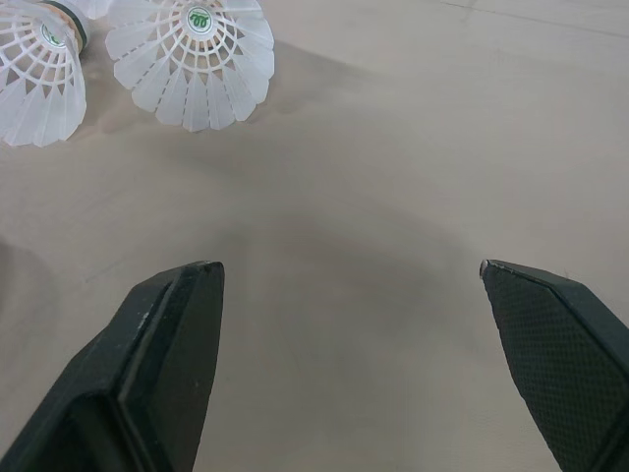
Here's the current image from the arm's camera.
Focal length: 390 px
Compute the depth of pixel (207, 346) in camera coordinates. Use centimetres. 7.9 cm
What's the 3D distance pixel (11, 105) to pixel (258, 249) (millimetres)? 134 mm
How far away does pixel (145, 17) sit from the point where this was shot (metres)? 0.157 m
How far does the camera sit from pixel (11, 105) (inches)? 6.5 in
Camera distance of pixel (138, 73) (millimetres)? 161 mm
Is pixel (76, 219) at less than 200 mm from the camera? yep
